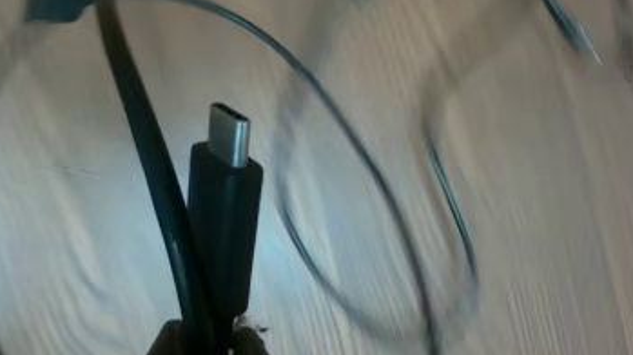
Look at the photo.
The camera's distance to pixel (548, 142) comes out to 48cm.
Of pixel (599, 31) and pixel (93, 28), the one in front from the camera's view is pixel (93, 28).
Pixel (407, 211) lies at roughly 45cm from the camera.
